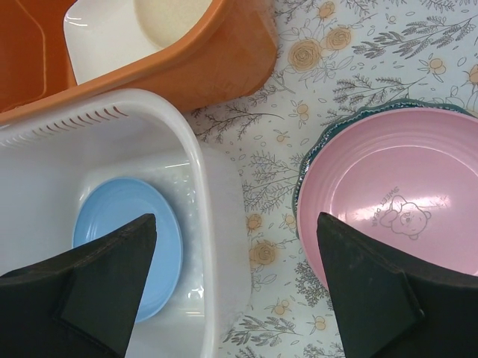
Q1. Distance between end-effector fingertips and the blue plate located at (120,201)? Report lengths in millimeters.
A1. About 332 mm straight-line.

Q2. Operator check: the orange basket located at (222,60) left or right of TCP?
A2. From what I can see, left.

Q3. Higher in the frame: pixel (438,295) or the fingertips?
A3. The fingertips are higher in the frame.

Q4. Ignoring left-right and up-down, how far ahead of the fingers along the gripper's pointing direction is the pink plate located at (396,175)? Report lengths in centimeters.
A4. Estimated 10.6 cm.

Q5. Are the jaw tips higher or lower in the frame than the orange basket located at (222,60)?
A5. The jaw tips are lower in the frame.

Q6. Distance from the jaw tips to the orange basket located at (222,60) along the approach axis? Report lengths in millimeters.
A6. The orange basket located at (222,60): 171 mm.

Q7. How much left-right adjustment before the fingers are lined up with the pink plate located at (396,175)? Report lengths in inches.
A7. Probably 6.0 in to the right.

